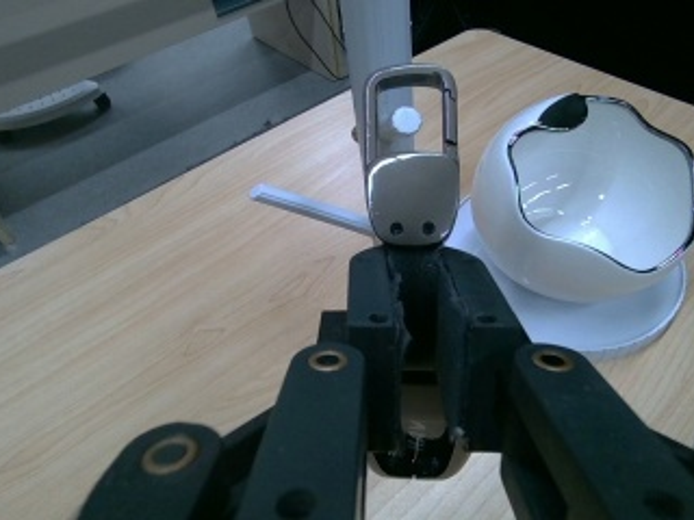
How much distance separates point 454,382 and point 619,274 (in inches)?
8.21

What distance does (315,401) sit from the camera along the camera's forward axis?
65 mm

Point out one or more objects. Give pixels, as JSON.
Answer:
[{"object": "silver clip", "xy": [408, 163]}]

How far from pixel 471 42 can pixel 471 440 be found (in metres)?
0.597

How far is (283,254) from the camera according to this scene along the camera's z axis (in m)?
0.381

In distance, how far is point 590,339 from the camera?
11.39 inches

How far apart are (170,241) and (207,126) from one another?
1.336 metres

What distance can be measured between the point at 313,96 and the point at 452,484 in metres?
1.604

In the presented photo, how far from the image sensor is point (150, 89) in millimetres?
1829

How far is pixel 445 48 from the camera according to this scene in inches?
22.60

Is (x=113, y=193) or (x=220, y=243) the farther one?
(x=113, y=193)

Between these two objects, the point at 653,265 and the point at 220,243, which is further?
the point at 220,243

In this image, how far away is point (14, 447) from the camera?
0.983 feet

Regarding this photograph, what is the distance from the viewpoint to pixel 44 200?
4.757ft

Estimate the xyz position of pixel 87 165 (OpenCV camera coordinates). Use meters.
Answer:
(-0.833, -0.304, 1.542)

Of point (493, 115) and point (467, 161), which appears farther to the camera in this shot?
point (493, 115)

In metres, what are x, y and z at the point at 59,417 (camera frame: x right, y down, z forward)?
(-0.186, 0.102, 0.310)

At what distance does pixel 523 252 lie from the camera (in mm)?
268
